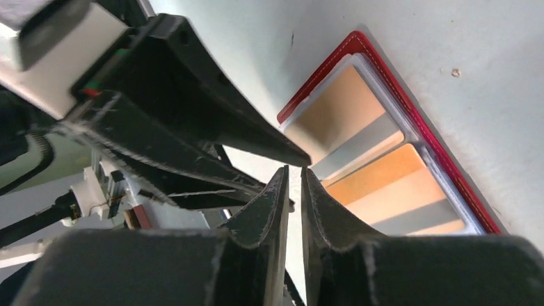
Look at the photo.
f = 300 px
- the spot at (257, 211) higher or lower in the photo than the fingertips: lower
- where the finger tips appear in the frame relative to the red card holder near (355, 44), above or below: below
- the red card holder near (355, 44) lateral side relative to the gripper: right
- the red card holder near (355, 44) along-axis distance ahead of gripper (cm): 7.7
